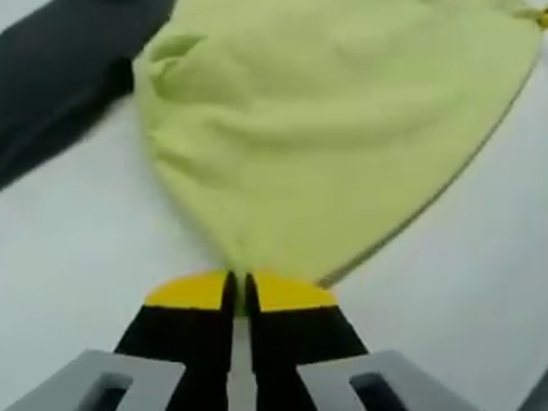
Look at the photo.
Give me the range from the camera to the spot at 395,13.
It's roughly 20.3cm from the lens.
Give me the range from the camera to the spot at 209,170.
It's roughly 14.3cm from the lens.
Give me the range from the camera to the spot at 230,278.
It's roughly 11.6cm from the lens.
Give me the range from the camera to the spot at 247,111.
It's roughly 15.3cm from the lens.
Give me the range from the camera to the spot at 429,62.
It's roughly 19.4cm from the lens.
